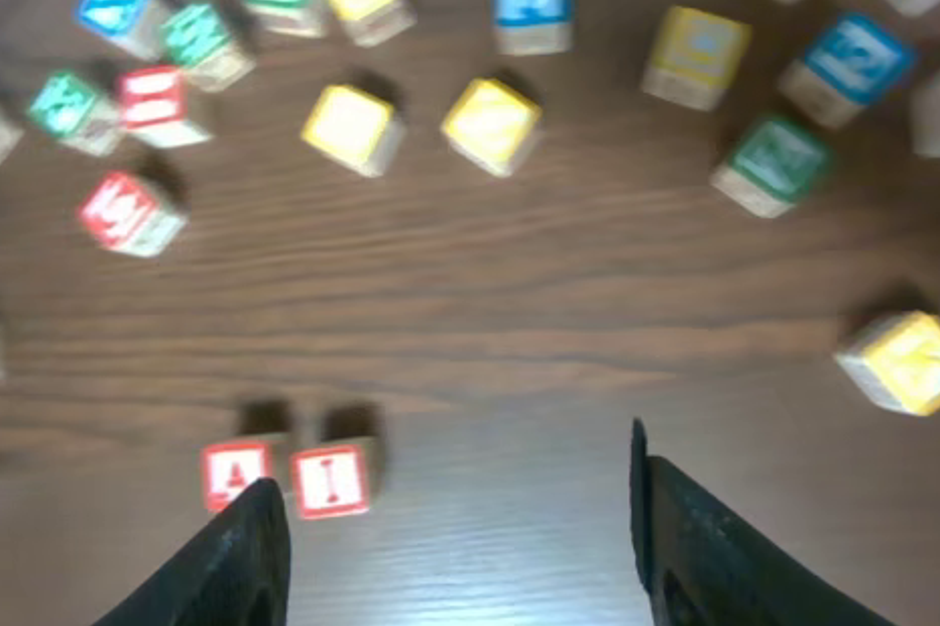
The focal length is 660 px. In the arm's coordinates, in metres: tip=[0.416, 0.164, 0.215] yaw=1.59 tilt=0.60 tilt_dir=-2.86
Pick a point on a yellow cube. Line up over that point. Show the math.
Yellow cube: at (487, 126)
Where the gripper would land: (528, 430)
Offset right in the image ≈ -0.014 m
Offset up in the image ≈ 0.136 m
Image right, in the arm's axes = (cos(yaw), sin(yaw)) = (cos(1.59), sin(1.59)) = (-0.019, 1.000)
Image up, in the arm's axes = (-sin(yaw), cos(yaw)) = (-1.000, -0.019)
Move = offset right × image right + offset up × image up = -0.014 × (-0.019, 1.000) + 0.136 × (-1.000, -0.019) = (-0.136, -0.017) m
Target = tip + move = (0.416, 0.164) + (-0.136, -0.017) = (0.280, 0.147) m
Distance to move = √((-0.136)² + (-0.017)²) = 0.137 m
Lined up before the move (within 0.02 m)? 0.137 ≥ 0.02, so no
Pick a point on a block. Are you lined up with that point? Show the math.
Block: at (908, 362)
Where the gripper would land: (528, 430)
Offset right in the image ≈ 0.153 m
Offset up in the image ≈ 0.030 m
Image right, in the arm's axes = (cos(yaw), sin(yaw)) = (cos(1.59), sin(1.59)) = (-0.019, 1.000)
Image up, in the arm's axes = (-sin(yaw), cos(yaw)) = (-1.000, -0.019)
Move = offset right × image right + offset up × image up = 0.153 × (-0.019, 1.000) + 0.030 × (-1.000, -0.019) = (-0.033, 0.152) m
Target = tip + move = (0.416, 0.164) + (-0.033, 0.152) = (0.383, 0.316) m
Distance to move = √((-0.033)² + 0.152²) = 0.156 m
Lined up (within 0.02 m)? 0.156 ≥ 0.02, so no
